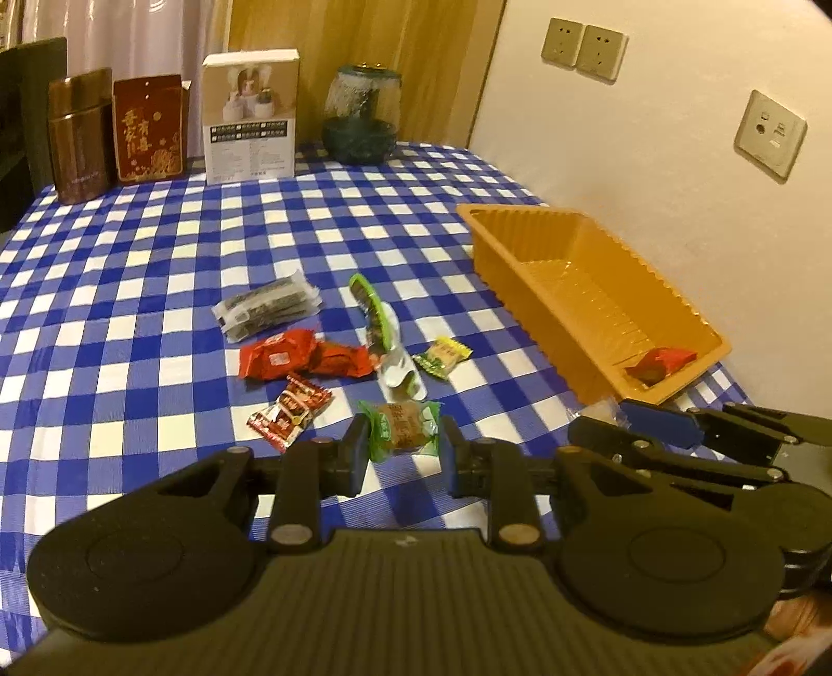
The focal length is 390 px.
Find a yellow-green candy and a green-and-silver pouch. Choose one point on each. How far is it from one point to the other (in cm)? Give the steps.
Yellow-green candy: at (442, 356), depth ≈ 30.5 cm
Green-and-silver pouch: at (382, 333), depth ≈ 29.0 cm
Difference across the image ≈ 5.0 cm
Depth difference = 30.5 - 29.0 = 1.5 cm
Straight-line distance = √(difference across the image² + depth difference²) = √(5.0² + 1.5²) = 5.2 cm
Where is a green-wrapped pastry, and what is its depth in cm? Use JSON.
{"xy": [401, 428], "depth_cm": 14.6}
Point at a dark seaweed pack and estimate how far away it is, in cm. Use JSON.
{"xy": [268, 309], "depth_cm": 30.0}
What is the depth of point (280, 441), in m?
0.237
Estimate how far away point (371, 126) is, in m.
0.552
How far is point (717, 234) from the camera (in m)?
0.367
